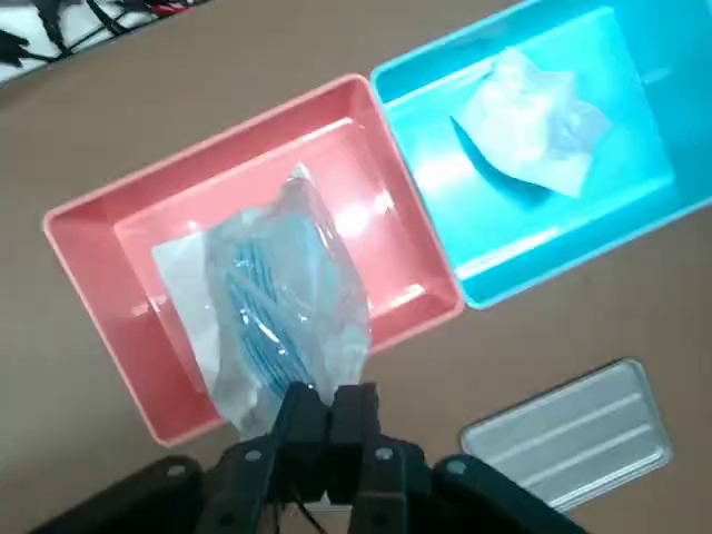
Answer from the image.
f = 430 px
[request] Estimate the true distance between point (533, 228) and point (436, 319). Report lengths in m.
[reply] Approximately 0.189 m.
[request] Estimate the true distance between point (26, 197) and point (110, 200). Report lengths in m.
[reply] Approximately 0.146 m.
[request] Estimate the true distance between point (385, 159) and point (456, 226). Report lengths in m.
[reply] Approximately 0.124 m.
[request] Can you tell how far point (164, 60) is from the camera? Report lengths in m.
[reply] Approximately 0.468 m.
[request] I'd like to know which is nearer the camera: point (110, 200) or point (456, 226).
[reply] Going with point (110, 200).
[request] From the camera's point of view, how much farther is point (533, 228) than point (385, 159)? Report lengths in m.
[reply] By about 0.069 m.
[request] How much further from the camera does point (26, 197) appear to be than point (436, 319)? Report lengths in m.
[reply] My estimate is 0.069 m.
